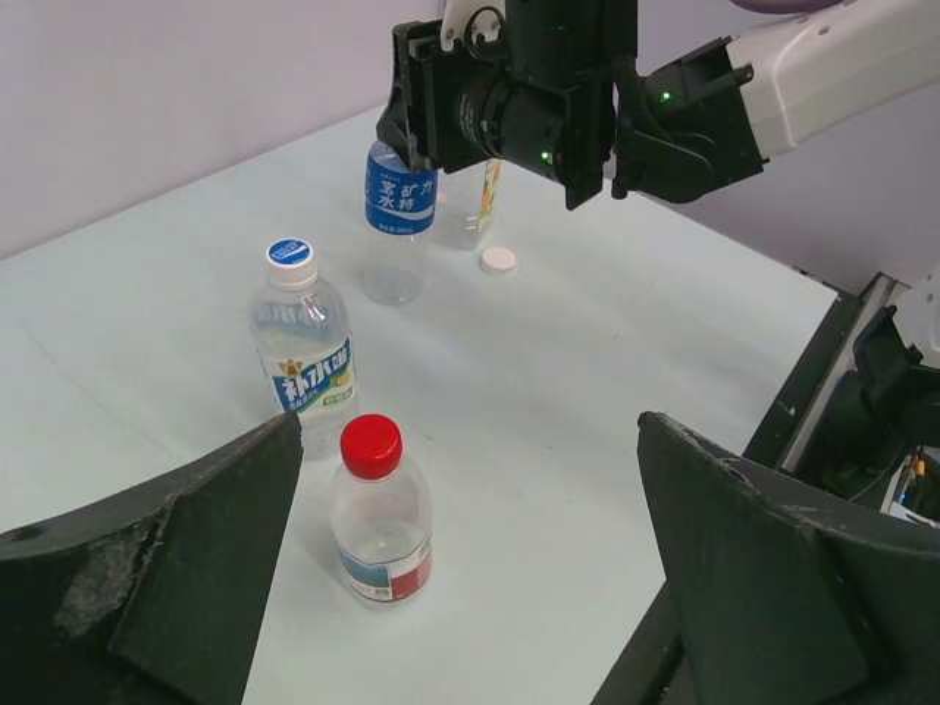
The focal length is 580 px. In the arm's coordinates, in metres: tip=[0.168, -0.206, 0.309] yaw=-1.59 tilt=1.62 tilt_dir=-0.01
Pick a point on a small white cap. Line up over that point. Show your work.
Small white cap: at (291, 265)
Going straight down, the gripper lands at: (432, 695)
Error right in the image ≈ -0.101 m
Error up in the image ≈ 0.187 m
Image right, in the arm's axes = (cos(yaw), sin(yaw)) = (cos(-1.59), sin(-1.59)) = (-0.019, -1.000)
Image up, in the arm's axes = (-sin(yaw), cos(yaw)) = (1.000, -0.019)
Move = error right × image right + error up × image up = -0.101 × (-0.019, -1.000) + 0.187 × (1.000, -0.019) = (0.189, 0.097) m
New position = tip + move = (0.168, -0.206) + (0.189, 0.097) = (0.357, -0.109) m
Length of the move = √(0.189² + 0.097²) = 0.212 m
Already lined up (within 0.02 m)? 0.212 ≥ 0.02, so no
